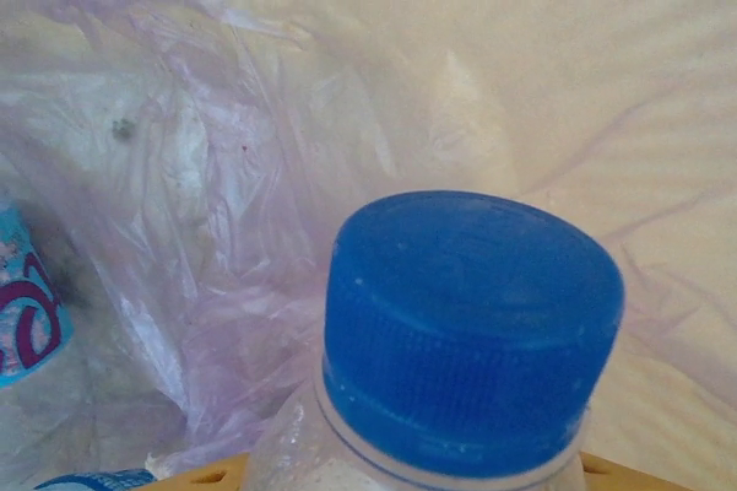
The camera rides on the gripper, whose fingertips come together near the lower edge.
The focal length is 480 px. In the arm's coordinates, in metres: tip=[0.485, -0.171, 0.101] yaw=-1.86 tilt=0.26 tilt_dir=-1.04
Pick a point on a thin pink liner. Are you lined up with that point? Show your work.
Thin pink liner: pixel (247, 184)
Spot straight below the gripper: (355, 334)
Gap right in the picture ≈ -0.033 m
Gap up in the picture ≈ 0.054 m
Picture right, in the arm's axes = (cos(yaw), sin(yaw)) = (cos(-1.86), sin(-1.86)) = (-0.285, -0.958)
Picture up, in the arm's axes = (-sin(yaw), cos(yaw)) = (0.958, -0.285)
Move = gap right × picture right + gap up × picture up = -0.033 × (-0.285, -0.958) + 0.054 × (0.958, -0.285) = (0.061, 0.016) m
New position = tip + move = (0.485, -0.171) + (0.061, 0.016) = (0.546, -0.155) m
Length of the move = √(0.061² + 0.016²) = 0.063 m
Lined up (within 0.02 m)? 0.063 ≥ 0.02, so no
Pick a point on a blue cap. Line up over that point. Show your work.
Blue cap: pixel (472, 333)
Spot straight below the gripper: (355, 334)
Gap right in the picture ≈ 0.002 m
Gap up in the picture ≈ 0.041 m
Picture right, in the arm's axes = (cos(yaw), sin(yaw)) = (cos(-1.86), sin(-1.86)) = (-0.285, -0.958)
Picture up, in the arm's axes = (-sin(yaw), cos(yaw)) = (0.958, -0.285)
Move = gap right × picture right + gap up × picture up = 0.002 × (-0.285, -0.958) + 0.041 × (0.958, -0.285) = (0.039, -0.014) m
New position = tip + move = (0.485, -0.171) + (0.039, -0.014) = (0.524, -0.185) m
Length of the move = √(0.039² + (-0.014)²) = 0.041 m
Already lined up (within 0.02 m)? 0.041 ≥ 0.02, so no
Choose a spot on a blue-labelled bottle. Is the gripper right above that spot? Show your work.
Blue-labelled bottle: pixel (25, 308)
Spot straight below the gripper: (355, 334)
Gap right in the picture ≈ -0.087 m
Gap up in the picture ≈ 0.026 m
Picture right, in the arm's axes = (cos(yaw), sin(yaw)) = (cos(-1.86), sin(-1.86)) = (-0.285, -0.958)
Picture up, in the arm's axes = (-sin(yaw), cos(yaw)) = (0.958, -0.285)
Move = gap right × picture right + gap up × picture up = -0.087 × (-0.285, -0.958) + 0.026 × (0.958, -0.285) = (0.050, 0.076) m
New position = tip + move = (0.485, -0.171) + (0.050, 0.076) = (0.535, -0.095) m
Length of the move = √(0.050² + 0.076²) = 0.091 m
Lined up (within 0.02 m)? 0.091 ≥ 0.02, so no
